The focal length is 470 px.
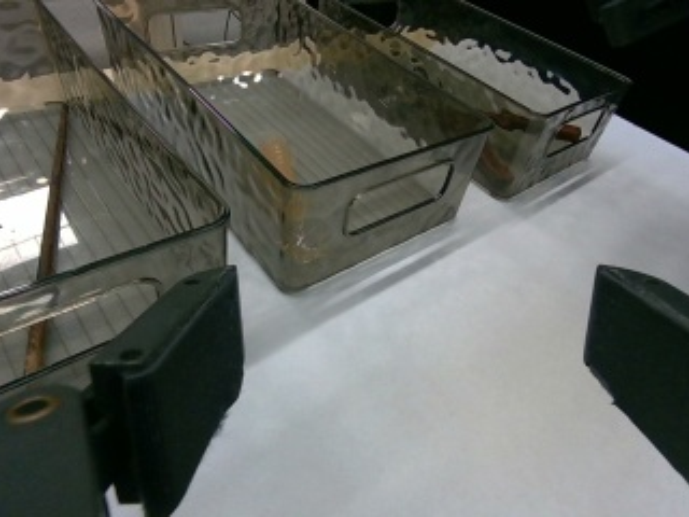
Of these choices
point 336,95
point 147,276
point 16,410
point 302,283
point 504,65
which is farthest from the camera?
point 504,65

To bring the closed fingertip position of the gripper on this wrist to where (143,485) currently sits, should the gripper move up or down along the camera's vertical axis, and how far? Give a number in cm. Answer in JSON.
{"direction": "down", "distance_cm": 2.5}

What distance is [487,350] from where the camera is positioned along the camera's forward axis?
0.259 metres

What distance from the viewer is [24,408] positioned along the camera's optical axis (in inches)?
2.53

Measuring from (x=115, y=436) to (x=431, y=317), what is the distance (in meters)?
0.220

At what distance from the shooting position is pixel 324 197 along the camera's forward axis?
226 mm

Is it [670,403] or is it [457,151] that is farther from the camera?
[457,151]

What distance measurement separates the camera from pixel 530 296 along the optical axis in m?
0.294

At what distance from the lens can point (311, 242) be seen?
24.4 centimetres

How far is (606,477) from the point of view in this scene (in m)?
0.213

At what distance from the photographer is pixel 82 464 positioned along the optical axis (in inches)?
2.12

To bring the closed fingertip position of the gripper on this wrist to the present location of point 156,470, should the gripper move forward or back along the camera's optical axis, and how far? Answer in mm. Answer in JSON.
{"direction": "back", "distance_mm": 44}

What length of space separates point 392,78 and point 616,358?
0.302m

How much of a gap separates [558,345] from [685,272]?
152 millimetres

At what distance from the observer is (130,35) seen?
309 millimetres

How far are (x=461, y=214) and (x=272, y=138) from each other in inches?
6.37

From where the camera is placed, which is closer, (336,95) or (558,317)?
(558,317)

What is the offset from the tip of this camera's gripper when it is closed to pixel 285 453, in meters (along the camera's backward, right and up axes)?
(-0.092, -0.043, -0.077)

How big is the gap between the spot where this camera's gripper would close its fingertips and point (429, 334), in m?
0.156

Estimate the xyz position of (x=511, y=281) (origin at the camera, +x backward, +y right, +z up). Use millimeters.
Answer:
(-301, 110, -15)

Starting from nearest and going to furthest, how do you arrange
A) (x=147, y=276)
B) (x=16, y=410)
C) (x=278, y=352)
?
(x=16, y=410) → (x=147, y=276) → (x=278, y=352)

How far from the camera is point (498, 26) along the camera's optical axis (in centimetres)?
46.8

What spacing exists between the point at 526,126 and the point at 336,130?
0.158m

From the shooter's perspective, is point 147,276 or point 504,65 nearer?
point 147,276

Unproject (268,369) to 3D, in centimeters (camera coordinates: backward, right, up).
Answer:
(-23.3, -3.7, -5.5)

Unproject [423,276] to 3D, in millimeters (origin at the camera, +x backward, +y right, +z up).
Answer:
(-294, 50, -12)

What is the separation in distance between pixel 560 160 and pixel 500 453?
0.885ft
